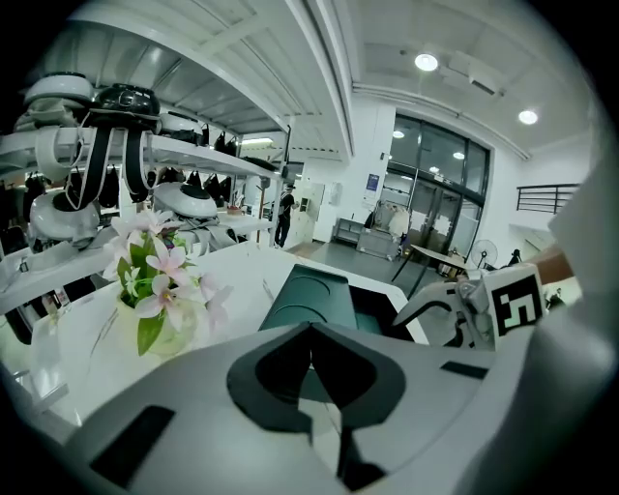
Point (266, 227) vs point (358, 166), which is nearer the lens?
point (266, 227)
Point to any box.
(314, 295)
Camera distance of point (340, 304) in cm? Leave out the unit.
26
